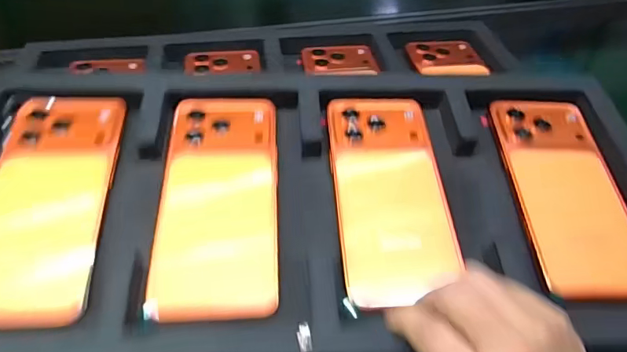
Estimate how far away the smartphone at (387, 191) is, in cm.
32.0
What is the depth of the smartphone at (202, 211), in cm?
31.2
